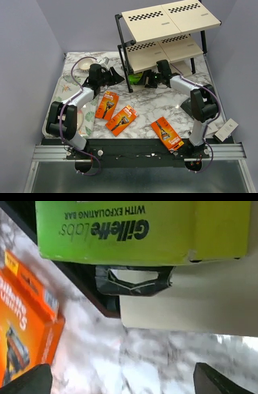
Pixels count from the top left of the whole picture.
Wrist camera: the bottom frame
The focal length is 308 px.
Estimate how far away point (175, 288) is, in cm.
16.6
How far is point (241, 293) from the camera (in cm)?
14.6
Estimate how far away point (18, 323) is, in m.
0.330
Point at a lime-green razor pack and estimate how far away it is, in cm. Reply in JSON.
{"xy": [144, 205], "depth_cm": 11.4}
